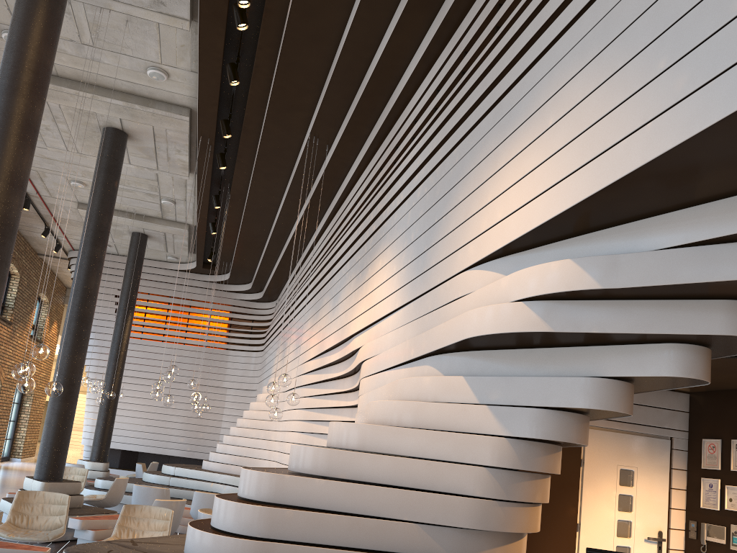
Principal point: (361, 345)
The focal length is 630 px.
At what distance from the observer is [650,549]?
568cm

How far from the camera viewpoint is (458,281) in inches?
169

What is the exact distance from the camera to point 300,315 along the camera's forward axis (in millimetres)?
11217

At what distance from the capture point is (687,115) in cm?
235

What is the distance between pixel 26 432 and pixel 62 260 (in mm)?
5940

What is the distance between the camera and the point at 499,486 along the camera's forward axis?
143 inches

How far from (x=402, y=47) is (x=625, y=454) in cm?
431

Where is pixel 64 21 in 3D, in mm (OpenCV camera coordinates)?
(-3475, -3793, 7432)

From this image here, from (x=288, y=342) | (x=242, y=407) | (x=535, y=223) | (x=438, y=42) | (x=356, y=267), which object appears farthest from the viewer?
(x=242, y=407)

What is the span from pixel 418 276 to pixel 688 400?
295cm

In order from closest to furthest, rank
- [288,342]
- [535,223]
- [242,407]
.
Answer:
[535,223]
[288,342]
[242,407]

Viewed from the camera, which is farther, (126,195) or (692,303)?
(126,195)

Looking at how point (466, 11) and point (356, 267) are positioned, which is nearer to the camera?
point (466, 11)

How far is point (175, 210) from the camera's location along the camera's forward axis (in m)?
13.4

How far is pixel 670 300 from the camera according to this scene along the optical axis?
307 cm

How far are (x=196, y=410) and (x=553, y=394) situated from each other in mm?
8450

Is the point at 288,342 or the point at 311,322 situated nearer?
the point at 311,322

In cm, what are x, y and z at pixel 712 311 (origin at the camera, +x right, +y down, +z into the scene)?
(165, -16, 298)

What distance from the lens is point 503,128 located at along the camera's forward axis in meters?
3.95

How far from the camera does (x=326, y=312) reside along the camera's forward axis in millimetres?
8811

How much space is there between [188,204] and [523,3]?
10068mm

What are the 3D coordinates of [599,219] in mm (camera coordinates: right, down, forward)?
(1186, -625, 3153)

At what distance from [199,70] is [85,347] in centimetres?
424
